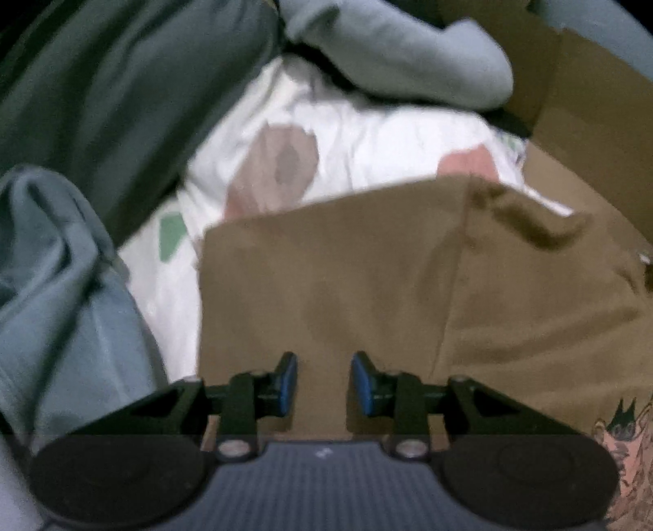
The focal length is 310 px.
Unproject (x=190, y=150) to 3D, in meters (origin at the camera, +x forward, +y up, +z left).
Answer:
(0.243, 0.129, 0.126)

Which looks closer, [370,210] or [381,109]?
[370,210]

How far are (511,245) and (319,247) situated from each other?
148 millimetres

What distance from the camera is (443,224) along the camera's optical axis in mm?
192

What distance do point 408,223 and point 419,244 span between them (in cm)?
1.7

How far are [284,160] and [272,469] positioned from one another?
23.2 cm

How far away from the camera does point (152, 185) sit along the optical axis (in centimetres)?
23.8

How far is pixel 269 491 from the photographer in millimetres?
45

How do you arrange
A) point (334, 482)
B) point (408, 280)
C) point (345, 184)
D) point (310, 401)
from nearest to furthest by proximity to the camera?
1. point (334, 482)
2. point (310, 401)
3. point (408, 280)
4. point (345, 184)

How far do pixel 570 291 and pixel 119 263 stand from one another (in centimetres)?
39.5

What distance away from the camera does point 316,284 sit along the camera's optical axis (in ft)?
0.658

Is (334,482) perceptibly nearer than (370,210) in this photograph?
Yes

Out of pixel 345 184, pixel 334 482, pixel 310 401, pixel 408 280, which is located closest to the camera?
pixel 334 482

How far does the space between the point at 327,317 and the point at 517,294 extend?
14.0 cm

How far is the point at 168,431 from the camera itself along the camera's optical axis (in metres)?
0.062

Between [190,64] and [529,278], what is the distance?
0.329m

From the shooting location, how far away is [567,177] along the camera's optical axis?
333 mm

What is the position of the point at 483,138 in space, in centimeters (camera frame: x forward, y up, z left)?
(23.1, 14.0, -14.4)

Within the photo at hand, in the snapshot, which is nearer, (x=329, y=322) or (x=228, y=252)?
(x=329, y=322)

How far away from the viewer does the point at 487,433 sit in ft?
0.201

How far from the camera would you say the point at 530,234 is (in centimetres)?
20.7

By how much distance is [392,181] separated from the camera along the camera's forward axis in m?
0.213

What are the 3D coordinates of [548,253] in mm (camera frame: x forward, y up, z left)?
(207, 30, -187)
